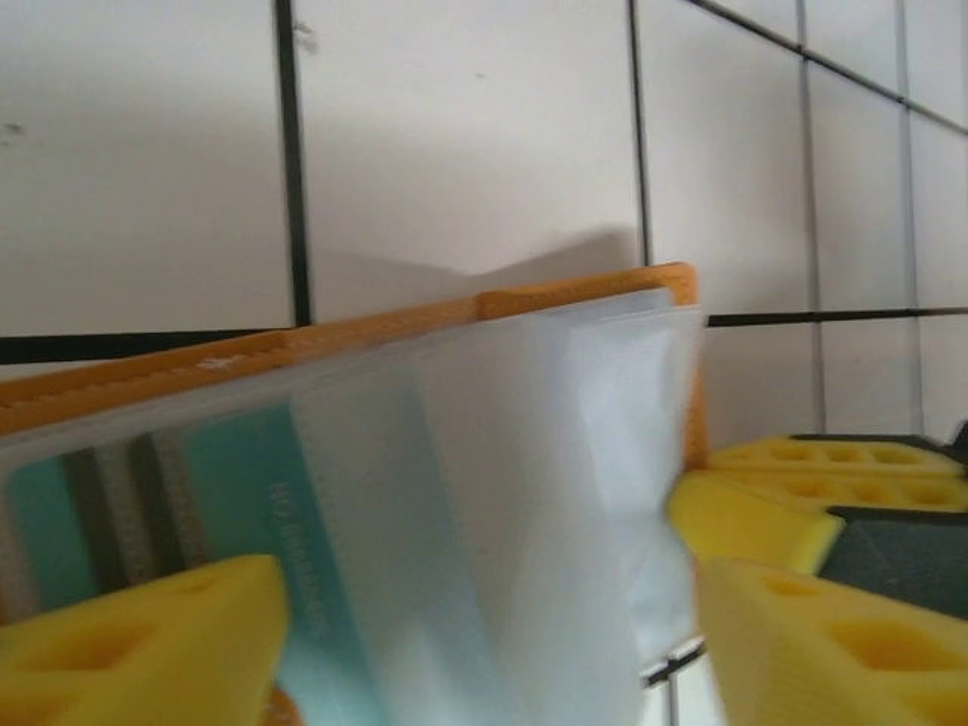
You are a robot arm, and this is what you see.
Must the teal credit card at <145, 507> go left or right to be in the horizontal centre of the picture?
right

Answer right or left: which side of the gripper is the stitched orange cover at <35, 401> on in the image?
left

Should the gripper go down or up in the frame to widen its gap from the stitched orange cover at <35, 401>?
down

